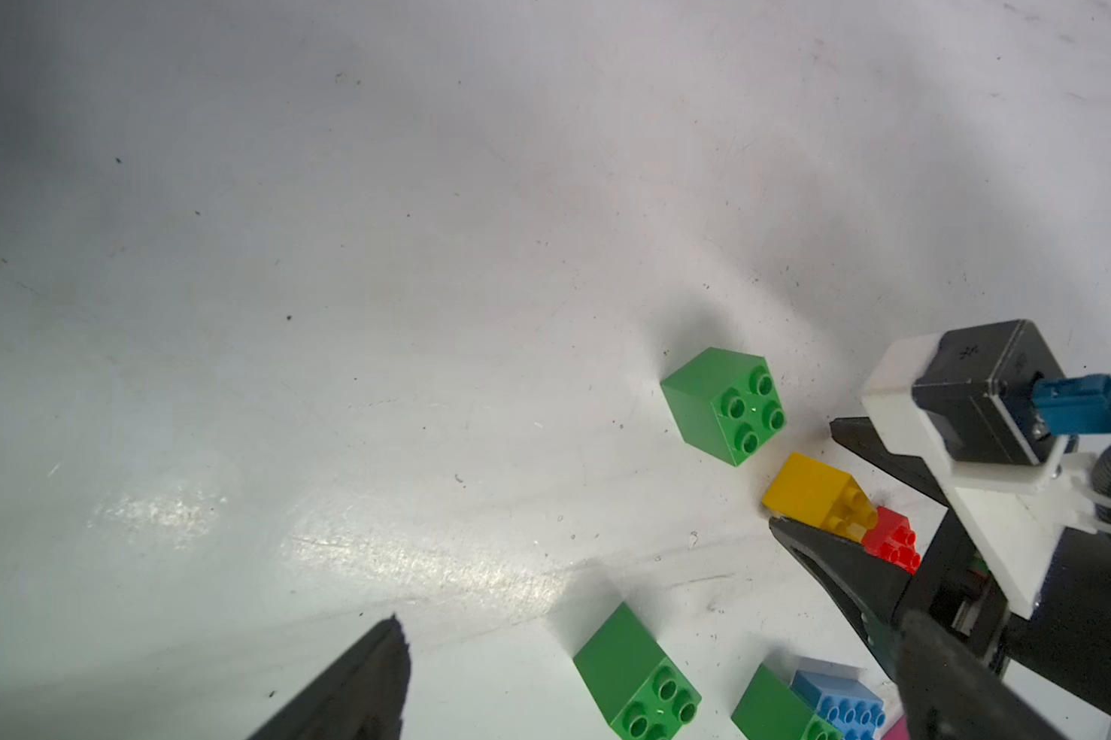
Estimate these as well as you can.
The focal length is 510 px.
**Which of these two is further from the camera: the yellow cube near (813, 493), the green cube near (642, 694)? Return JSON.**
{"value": "yellow cube"}

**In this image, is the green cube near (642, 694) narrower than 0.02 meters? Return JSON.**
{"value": false}

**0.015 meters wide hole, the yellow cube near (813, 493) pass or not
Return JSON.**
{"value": false}

